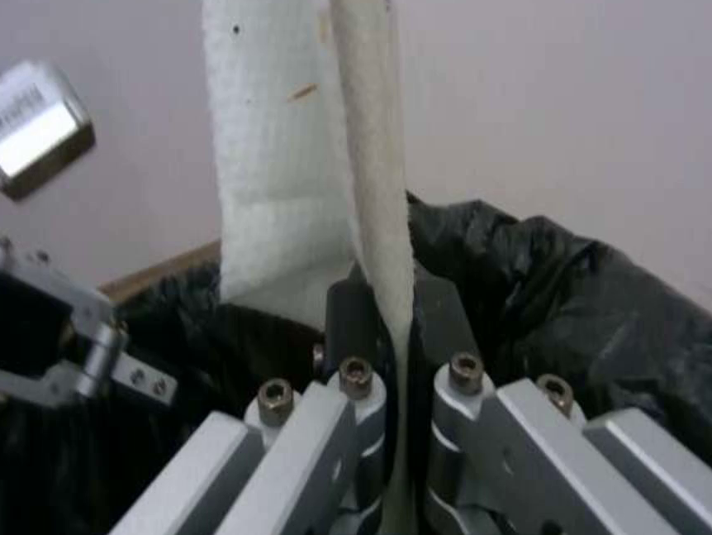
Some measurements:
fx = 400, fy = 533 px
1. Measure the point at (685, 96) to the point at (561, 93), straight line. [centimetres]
19.1 cm
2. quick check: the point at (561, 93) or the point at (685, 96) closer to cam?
the point at (685, 96)
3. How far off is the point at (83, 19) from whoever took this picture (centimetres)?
59.2 cm
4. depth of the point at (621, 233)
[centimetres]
75.9 cm
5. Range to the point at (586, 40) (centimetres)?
72.6 cm
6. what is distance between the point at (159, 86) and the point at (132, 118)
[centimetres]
6.4 cm
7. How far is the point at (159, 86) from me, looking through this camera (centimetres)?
70.3 cm
